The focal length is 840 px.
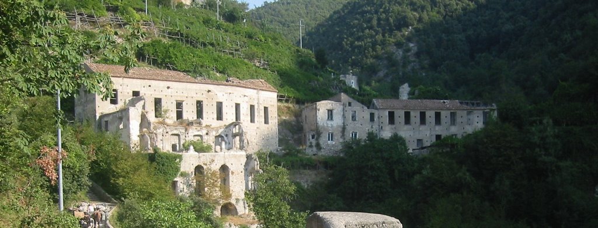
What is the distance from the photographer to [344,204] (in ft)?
165

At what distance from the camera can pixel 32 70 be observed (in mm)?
13641

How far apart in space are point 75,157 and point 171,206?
7.13m

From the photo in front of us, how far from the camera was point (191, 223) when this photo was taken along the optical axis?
2805cm

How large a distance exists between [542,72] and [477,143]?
16881mm

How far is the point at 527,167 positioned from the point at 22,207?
31248 mm

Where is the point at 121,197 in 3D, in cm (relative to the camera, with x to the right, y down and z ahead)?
(-852, 402, 4056)

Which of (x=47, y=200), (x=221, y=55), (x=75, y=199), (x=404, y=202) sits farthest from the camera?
(x=221, y=55)

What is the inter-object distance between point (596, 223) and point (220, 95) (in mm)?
22622

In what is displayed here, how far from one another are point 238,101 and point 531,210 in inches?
728

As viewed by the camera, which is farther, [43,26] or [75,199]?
[75,199]

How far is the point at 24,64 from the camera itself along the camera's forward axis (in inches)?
555

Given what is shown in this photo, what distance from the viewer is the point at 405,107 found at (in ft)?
189

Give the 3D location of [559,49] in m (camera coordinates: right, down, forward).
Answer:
(20.48, -5.09, 66.25)

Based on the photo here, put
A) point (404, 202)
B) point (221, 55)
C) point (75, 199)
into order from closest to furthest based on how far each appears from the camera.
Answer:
point (75, 199)
point (404, 202)
point (221, 55)

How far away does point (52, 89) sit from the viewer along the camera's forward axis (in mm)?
13875

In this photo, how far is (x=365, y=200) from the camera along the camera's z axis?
5072cm

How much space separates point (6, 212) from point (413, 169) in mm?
31249

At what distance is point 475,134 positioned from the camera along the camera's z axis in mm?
50875

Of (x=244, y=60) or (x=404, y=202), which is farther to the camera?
(x=244, y=60)

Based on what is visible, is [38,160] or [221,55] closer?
[38,160]

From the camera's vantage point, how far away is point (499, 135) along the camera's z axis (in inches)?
1933

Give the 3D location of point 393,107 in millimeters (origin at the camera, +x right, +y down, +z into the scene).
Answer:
(6415, -437, 57375)
